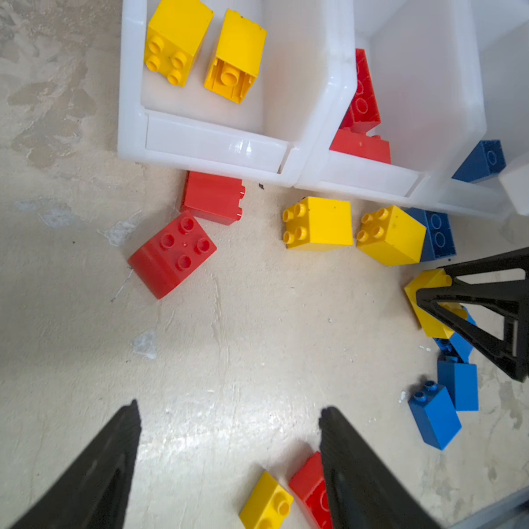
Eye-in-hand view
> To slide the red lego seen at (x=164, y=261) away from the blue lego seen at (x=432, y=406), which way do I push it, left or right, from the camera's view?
Left.
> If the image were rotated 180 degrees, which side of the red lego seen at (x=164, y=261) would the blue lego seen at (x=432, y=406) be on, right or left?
Left.
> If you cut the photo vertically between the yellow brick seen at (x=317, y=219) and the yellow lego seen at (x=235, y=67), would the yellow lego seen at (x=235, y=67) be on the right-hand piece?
No.
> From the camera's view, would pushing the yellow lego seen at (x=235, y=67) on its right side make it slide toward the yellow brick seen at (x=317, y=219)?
No.
